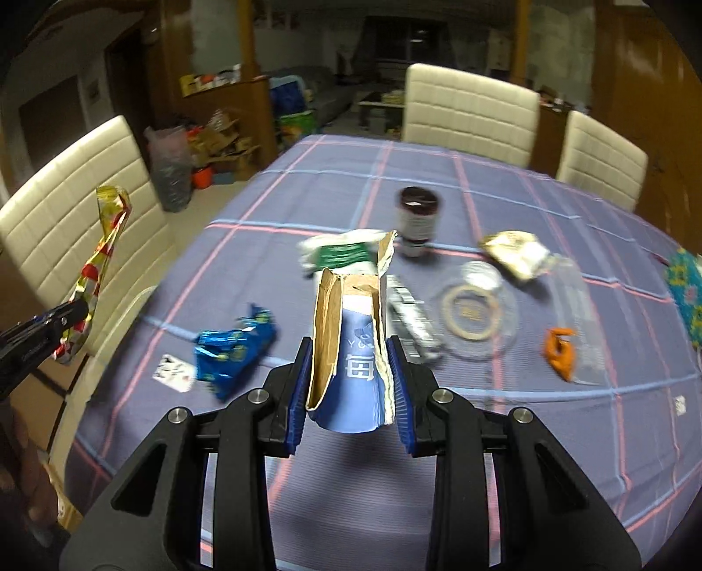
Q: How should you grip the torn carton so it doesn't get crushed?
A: I should squeeze it gently from both sides, because thin cardboard bends easily.
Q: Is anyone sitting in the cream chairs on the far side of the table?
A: No, the chairs on the far side are empty.
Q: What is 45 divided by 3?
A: It's 15.
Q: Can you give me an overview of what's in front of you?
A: I'm looking at a table covered with a bluish-purple checked cloth, scattered with wrappers, clear plastic pieces, a dark jar and a small orange item. My gripper is holding a torn, open carton over the table. Cream padded chairs stand around it, and there's a cluttered room behind.
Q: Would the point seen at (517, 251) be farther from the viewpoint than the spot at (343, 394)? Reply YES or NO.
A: YES
